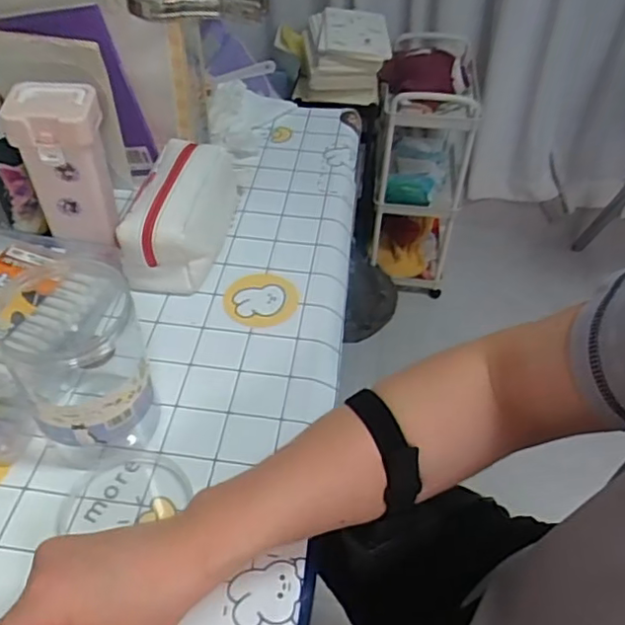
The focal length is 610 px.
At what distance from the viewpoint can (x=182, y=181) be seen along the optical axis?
0.672 meters

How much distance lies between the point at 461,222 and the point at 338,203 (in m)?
1.262

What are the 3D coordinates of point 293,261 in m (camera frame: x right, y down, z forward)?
(-0.022, -0.060, 0.716)

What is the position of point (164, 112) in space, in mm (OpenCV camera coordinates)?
(-175, -237, 722)

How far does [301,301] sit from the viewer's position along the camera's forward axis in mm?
669

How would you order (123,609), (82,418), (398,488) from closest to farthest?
(123,609) → (398,488) → (82,418)

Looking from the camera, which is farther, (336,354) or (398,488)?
(336,354)

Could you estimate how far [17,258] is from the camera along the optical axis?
0.619 meters

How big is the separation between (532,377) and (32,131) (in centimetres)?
50.1

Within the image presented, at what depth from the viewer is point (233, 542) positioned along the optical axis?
369mm

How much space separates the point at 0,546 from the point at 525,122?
74.21 inches

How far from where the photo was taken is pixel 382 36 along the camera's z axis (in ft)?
4.681

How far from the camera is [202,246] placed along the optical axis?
63.6 cm

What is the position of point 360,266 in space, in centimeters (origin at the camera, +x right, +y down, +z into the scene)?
(7.1, -6.8, 89.2)

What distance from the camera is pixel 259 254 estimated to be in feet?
2.372

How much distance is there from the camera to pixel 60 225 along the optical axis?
2.233 feet

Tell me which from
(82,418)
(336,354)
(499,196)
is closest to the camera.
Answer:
(82,418)

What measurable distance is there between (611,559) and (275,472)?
199 millimetres

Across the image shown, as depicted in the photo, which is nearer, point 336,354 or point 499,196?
point 336,354

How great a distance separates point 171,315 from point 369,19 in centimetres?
111.6

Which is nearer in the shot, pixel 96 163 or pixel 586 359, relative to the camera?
pixel 586 359

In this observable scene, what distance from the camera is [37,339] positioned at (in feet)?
1.822

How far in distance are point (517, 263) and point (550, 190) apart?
25.4 centimetres
